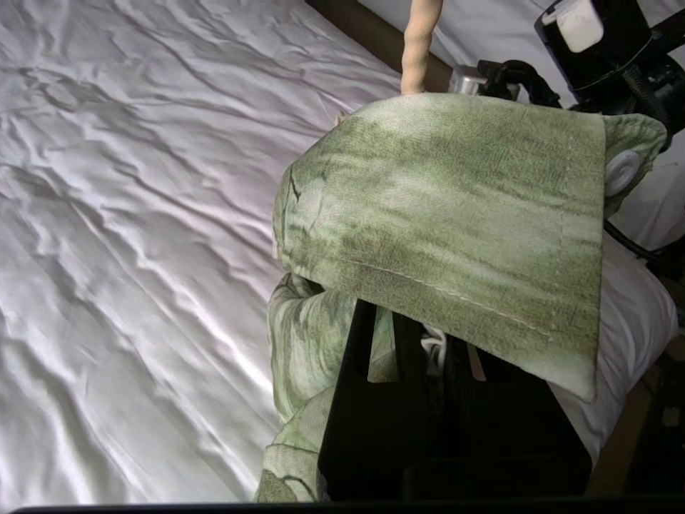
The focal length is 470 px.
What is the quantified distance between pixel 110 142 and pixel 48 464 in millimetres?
369

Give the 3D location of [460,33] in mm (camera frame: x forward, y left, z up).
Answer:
(1210, -313, 592)

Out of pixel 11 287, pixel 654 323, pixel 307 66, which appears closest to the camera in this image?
pixel 11 287

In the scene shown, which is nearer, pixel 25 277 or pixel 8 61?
pixel 25 277

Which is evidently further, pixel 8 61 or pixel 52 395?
pixel 8 61

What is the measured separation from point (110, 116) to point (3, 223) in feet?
0.625

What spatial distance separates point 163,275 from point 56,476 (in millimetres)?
196

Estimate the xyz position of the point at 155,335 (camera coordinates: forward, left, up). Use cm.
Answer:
(44.8, 17.7, -7.5)

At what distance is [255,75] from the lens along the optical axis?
2.307 feet

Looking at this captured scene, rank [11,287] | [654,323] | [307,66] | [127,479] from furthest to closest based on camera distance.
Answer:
[307,66] → [654,323] → [11,287] → [127,479]

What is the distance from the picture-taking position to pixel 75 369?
422 mm

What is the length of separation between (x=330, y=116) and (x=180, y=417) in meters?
0.460

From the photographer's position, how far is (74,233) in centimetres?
50.0

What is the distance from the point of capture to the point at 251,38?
0.759 m

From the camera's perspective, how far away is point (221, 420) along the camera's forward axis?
16.03 inches

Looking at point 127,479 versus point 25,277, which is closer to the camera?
point 127,479

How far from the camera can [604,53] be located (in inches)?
10.68

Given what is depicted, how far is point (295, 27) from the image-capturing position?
0.803 m

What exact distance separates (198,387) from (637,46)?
1.392 feet

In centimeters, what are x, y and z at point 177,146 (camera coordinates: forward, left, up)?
(59.4, 20.6, 13.8)

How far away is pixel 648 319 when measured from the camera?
0.606 m

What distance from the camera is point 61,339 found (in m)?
0.432

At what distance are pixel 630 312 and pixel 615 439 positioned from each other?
0.174 m
